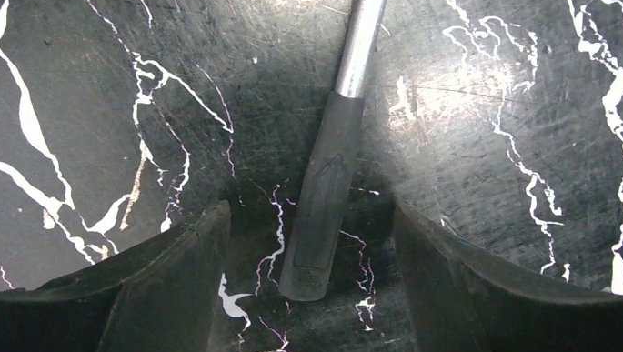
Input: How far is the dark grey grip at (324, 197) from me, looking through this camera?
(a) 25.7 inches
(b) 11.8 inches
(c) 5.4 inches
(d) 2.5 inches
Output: (c)
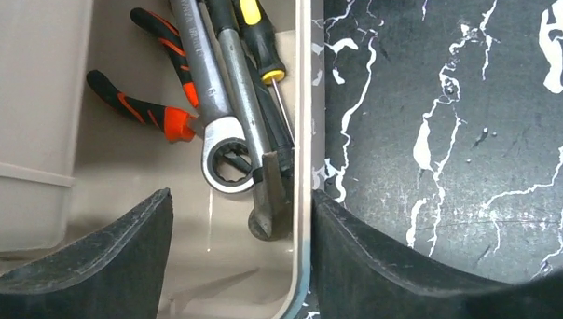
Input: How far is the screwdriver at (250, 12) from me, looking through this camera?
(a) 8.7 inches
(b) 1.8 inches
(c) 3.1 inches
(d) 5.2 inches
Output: (a)
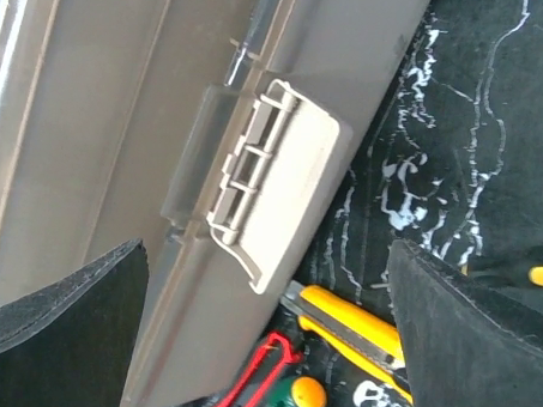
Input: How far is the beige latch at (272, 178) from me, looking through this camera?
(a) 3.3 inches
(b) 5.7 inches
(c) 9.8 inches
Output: (c)
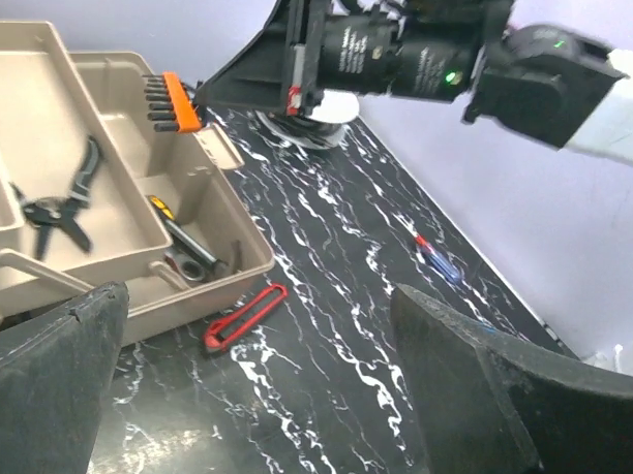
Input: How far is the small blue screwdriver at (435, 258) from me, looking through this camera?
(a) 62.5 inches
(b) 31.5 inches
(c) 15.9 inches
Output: (b)
